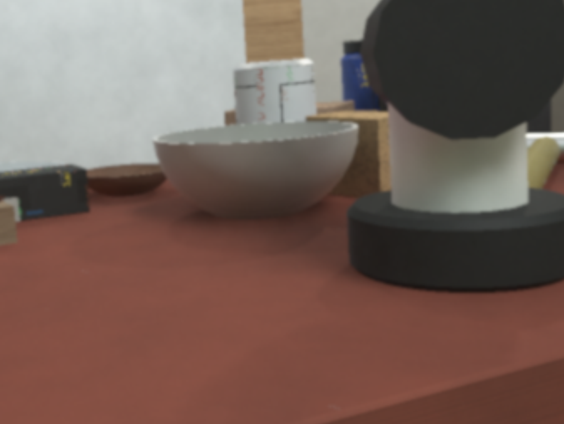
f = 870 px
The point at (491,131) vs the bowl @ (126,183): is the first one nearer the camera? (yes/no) yes
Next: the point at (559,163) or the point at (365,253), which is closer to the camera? the point at (365,253)
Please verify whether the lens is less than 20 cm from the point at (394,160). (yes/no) no
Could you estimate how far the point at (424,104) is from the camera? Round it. 42 cm
